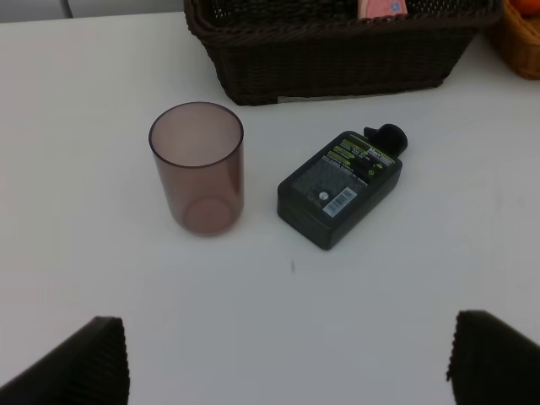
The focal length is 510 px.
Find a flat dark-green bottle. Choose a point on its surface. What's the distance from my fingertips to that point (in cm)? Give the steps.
Where the fingertips would meet: at (288, 329), depth ~ 12.4 cm
Flat dark-green bottle: at (342, 186), depth ~ 43.3 cm
Forward = object depth - fingertip depth = 43.3 - 12.4 = 30.9 cm
Right of the fingertips ~ 5.4 cm
Down from the fingertips ~ -4.6 cm
Total distance = sqrt(forward**2 + right**2 + down**2) = sqrt(30.9**2 + 5.4**2 + (-4.6)**2) = 31.7 cm
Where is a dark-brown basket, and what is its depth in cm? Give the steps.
Location: (338, 59)
Opposite edges: (207, 52), (463, 52)
Apparent size = 463 - 207 = 256 px
True size ~ 25.3 cm
Distance from the camera = focal length * true size / apparent size = 510 * 25.3 / 256 = 50.4 cm
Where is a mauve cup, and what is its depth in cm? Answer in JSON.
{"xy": [197, 167], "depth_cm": 35.9}
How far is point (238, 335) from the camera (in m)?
0.385
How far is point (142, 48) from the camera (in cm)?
59.5
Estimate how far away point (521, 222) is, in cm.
46.4
